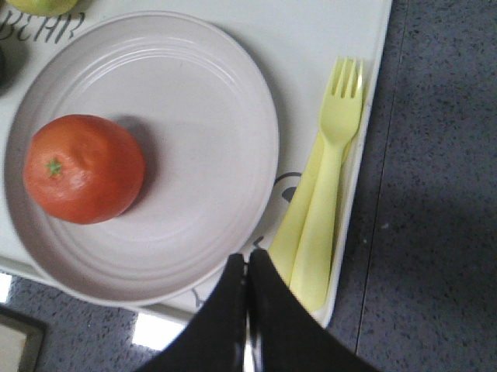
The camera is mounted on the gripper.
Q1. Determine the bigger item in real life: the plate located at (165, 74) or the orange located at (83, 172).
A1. the plate

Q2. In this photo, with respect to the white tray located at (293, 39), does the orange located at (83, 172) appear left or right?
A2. left

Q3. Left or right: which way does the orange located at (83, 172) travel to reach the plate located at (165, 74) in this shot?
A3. right

